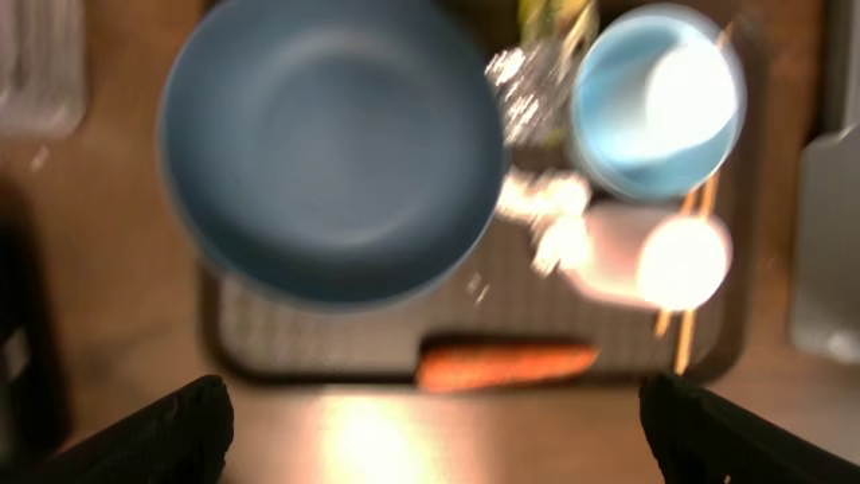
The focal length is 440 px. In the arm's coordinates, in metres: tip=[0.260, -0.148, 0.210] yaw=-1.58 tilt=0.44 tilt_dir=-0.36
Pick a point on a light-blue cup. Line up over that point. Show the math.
Light-blue cup: at (642, 175)
Where the gripper would land: (384, 284)
Error right in the image: about 0.172 m
Error up in the image: about 0.073 m
Image right, in the arm's axes = (cos(yaw), sin(yaw)) = (cos(-1.58), sin(-1.58)) = (-0.009, -1.000)
Image up, in the arm's axes = (-sin(yaw), cos(yaw)) = (1.000, -0.009)
Move = error right * image right + error up * image up = 0.172 * (-0.009, -1.000) + 0.073 * (1.000, -0.009) = (0.071, -0.173) m
New position = tip + move = (0.260, -0.148) + (0.071, -0.173) = (0.331, -0.321) m
Distance to move = sqrt(0.071^2 + (-0.173)^2) = 0.187 m
Already lined up (within 0.02 m)? 0.187 >= 0.02, so no
